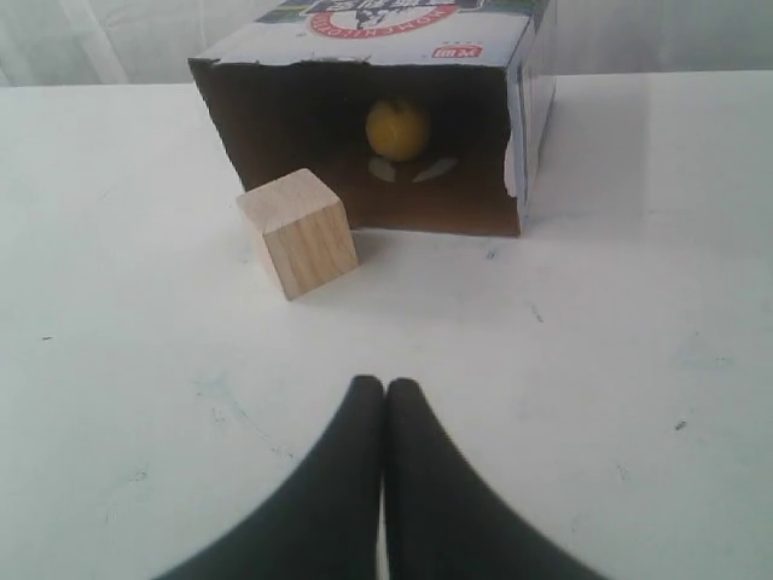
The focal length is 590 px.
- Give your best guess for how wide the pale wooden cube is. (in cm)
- 6.4 centimeters
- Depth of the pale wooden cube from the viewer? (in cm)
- 40.3 centimeters
